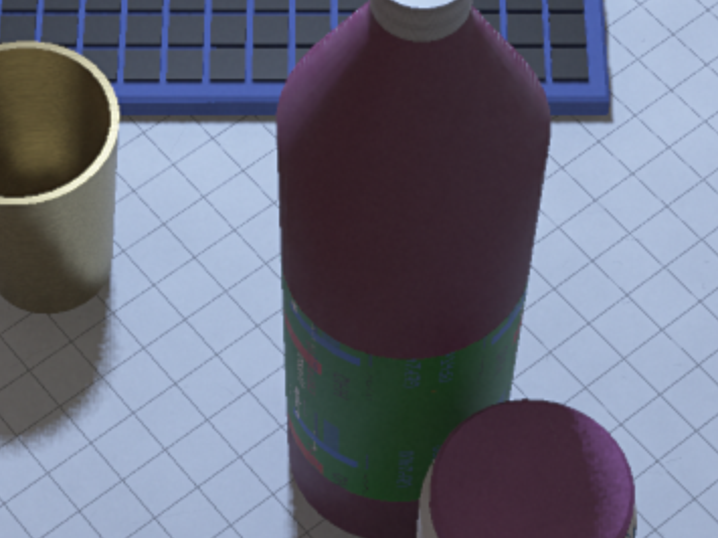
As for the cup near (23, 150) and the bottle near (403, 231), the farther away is the cup.
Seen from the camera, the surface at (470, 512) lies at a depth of 75.2 centimeters.
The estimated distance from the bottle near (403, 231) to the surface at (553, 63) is 32.1 centimeters.
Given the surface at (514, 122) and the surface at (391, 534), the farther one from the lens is the surface at (391, 534).
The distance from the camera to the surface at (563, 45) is 99.1 centimeters.
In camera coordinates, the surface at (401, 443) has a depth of 80.5 centimeters.
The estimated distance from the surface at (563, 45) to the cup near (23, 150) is 24.7 centimeters.
